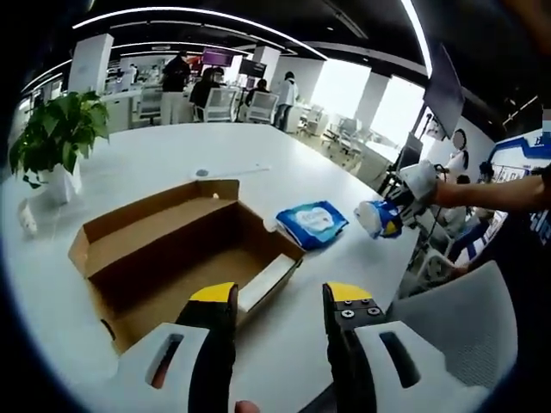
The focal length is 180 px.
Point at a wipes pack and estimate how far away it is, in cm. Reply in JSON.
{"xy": [314, 224], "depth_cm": 41.5}
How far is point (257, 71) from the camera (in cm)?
311.0
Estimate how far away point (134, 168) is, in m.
0.432
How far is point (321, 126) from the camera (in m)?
4.412
